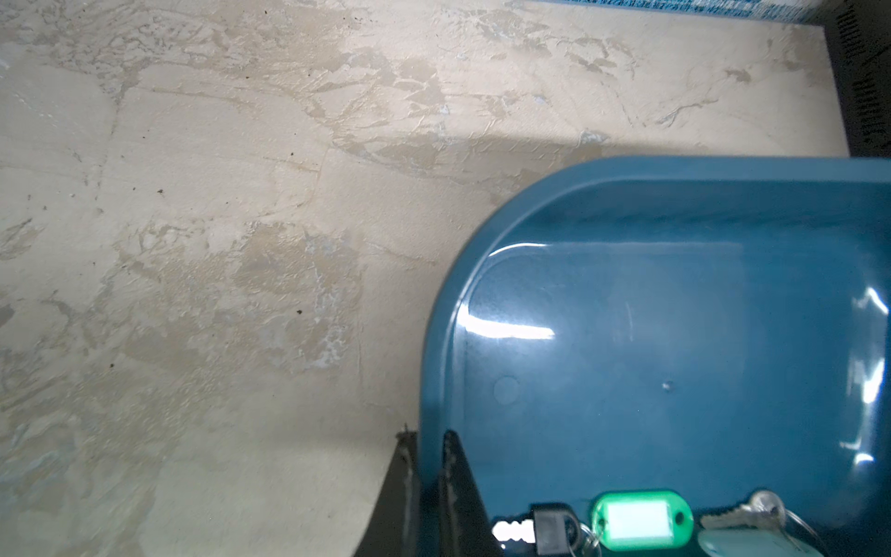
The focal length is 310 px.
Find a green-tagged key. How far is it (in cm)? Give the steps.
Pixel: (641, 526)
Endpoints: (591, 523), (693, 518)
Size in the image = sqrt((693 - 591)**2 + (523 - 518)**2) = 102 px
Physical size ~ 4.5 cm
Depth = focal length * physical size / size in the image = 310 * 4.5 / 102 = 13.7 cm
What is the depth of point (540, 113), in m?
0.231
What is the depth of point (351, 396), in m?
0.159
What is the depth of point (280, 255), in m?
0.181
